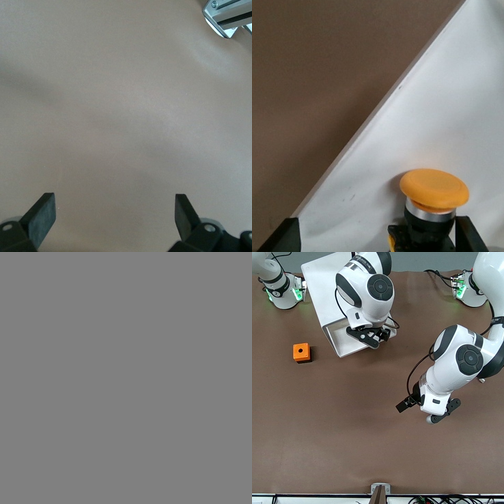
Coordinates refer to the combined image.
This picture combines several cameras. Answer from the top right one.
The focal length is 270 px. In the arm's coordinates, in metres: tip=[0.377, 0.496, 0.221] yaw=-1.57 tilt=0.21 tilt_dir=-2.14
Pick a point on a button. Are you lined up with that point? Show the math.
Button: at (433, 213)
Going straight down, the gripper lands at: (376, 214)
Offset right in the image ≈ 0.028 m
Offset up in the image ≈ 0.015 m
Image right, in the arm's axes = (cos(yaw), sin(yaw)) = (cos(-1.57), sin(-1.57)) = (0.001, -1.000)
Image up, in the arm's axes = (-sin(yaw), cos(yaw)) = (1.000, 0.001)
Move = offset right × image right + offset up × image up = 0.028 × (0.001, -1.000) + 0.015 × (1.000, 0.001) = (0.015, -0.028) m
New position = tip + move = (0.377, 0.496) + (0.015, -0.028) = (0.392, 0.468) m
Length of the move = √(0.015² + (-0.028)²) = 0.032 m
Lined up (within 0.02 m)? 0.032 ≥ 0.02, so no
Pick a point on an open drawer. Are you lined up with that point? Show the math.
Open drawer: at (503, 96)
Going straight down, the gripper lands at: (376, 214)
Offset right in the image ≈ 0.084 m
Offset up in the image ≈ 0.073 m
Image right, in the arm's axes = (cos(yaw), sin(yaw)) = (cos(-1.57), sin(-1.57)) = (0.001, -1.000)
Image up, in the arm's axes = (-sin(yaw), cos(yaw)) = (1.000, 0.001)
Move = offset right × image right + offset up × image up = 0.084 × (0.001, -1.000) + 0.073 × (1.000, 0.001) = (0.073, -0.084) m
New position = tip + move = (0.377, 0.496) + (0.073, -0.084) = (0.450, 0.412) m
Length of the move = √(0.073² + (-0.084)²) = 0.111 m
Lined up (within 0.02 m)? 0.111 ≥ 0.02, so no
